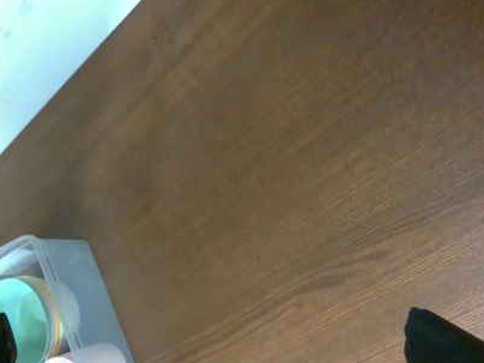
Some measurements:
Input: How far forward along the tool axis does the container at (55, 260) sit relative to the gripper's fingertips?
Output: ~12.0 inches
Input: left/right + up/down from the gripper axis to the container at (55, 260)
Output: 6.7 inches to the left / 7.5 inches down
